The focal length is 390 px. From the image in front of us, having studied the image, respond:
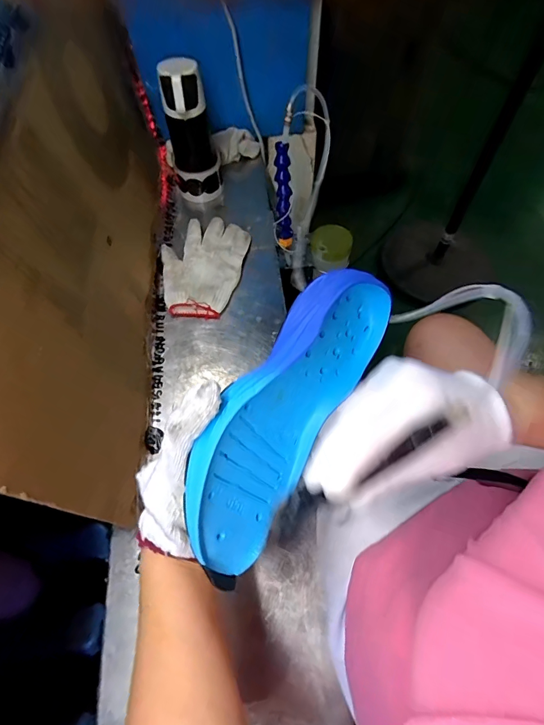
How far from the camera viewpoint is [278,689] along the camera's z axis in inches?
15.68

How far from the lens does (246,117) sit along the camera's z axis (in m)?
0.725

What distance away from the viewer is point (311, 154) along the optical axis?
823mm

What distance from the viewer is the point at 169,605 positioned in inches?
10.35

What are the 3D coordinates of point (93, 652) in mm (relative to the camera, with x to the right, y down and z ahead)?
(-197, 319, 426)

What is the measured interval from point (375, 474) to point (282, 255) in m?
0.549

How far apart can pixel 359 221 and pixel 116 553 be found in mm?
1459

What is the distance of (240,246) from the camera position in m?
0.632

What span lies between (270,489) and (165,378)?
28.7 cm

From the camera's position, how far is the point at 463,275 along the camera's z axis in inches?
65.86

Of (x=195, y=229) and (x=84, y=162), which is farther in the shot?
(x=195, y=229)

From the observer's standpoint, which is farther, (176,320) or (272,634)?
(176,320)

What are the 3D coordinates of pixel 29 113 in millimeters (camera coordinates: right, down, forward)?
(-206, -211, 328)

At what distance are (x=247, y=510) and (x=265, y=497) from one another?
0.018 metres

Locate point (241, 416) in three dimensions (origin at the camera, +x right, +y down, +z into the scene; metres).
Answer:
(-0.022, 0.038, 0.273)

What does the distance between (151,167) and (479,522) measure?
0.695 meters

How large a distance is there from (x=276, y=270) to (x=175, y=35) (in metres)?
0.419

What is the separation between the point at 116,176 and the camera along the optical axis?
50.6 centimetres

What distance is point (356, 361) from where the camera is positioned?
32.8cm

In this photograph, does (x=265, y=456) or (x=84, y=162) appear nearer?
(x=265, y=456)

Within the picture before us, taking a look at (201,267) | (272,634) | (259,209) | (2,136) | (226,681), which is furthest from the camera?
(259,209)

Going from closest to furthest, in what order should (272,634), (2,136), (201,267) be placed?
(2,136)
(272,634)
(201,267)

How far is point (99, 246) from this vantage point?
0.441 metres
